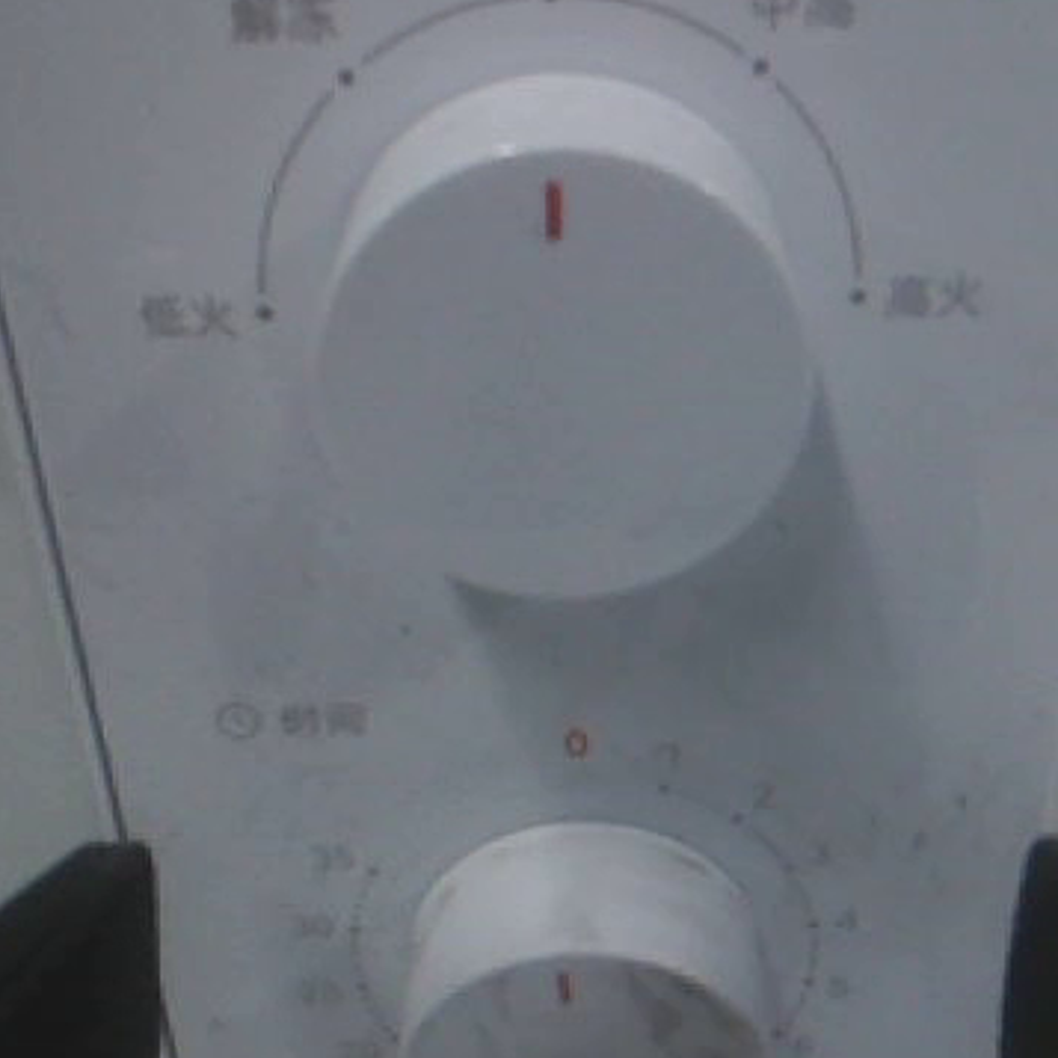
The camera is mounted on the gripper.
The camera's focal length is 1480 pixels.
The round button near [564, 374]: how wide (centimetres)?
Around 4cm across.
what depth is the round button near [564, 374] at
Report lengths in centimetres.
Looks like 11cm.
